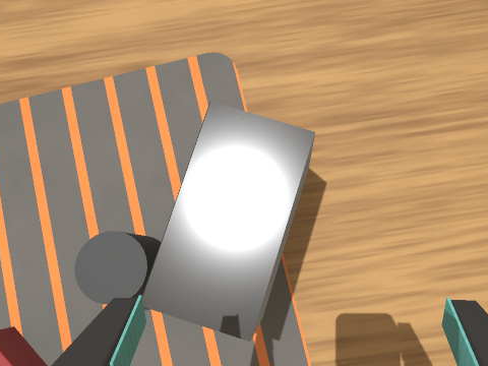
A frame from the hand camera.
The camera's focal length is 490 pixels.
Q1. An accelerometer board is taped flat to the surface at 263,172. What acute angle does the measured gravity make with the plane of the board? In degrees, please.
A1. About 90 degrees

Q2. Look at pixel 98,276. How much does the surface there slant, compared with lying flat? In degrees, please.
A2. About 0 degrees

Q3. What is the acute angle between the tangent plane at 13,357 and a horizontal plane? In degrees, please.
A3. About 90 degrees

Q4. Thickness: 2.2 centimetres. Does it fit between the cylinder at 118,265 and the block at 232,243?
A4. No

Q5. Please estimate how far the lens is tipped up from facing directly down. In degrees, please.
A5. About 11 degrees

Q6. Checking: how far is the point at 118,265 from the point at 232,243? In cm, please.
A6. About 7.2 centimetres

